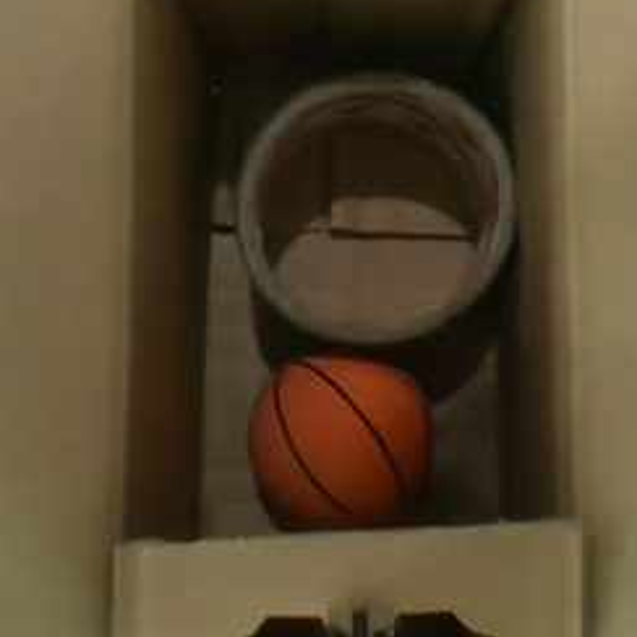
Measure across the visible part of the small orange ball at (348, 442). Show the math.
Physical size ≈ 5.7 cm
Endpoints: (249, 442), (432, 442)
Apparent size = 432 − 249 = 183 px
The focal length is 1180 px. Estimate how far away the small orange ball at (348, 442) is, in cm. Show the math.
Distance = focal length × physical size / apparent size = 1180 × 5.7 / 183 = 36.8 cm
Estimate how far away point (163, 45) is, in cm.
31.7
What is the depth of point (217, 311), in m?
0.42
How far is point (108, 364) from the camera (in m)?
0.27
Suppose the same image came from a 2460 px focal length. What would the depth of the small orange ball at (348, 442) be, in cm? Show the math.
Distance = focal length × physical size / apparent size = 2460 × 5.7 / 183 = 76.6 cm
